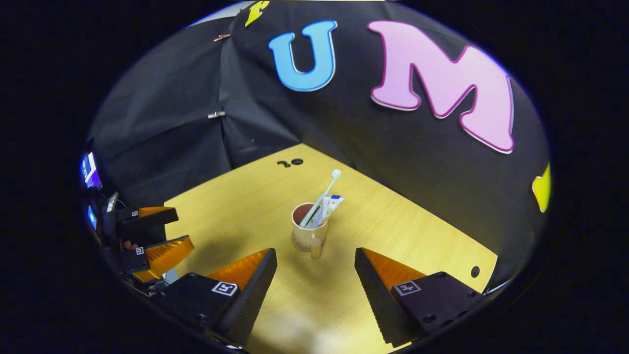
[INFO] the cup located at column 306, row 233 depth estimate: 30.7 cm
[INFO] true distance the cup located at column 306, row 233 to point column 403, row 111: 38.8 cm
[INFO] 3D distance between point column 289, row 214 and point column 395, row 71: 52.4 cm
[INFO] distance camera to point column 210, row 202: 50.6 cm
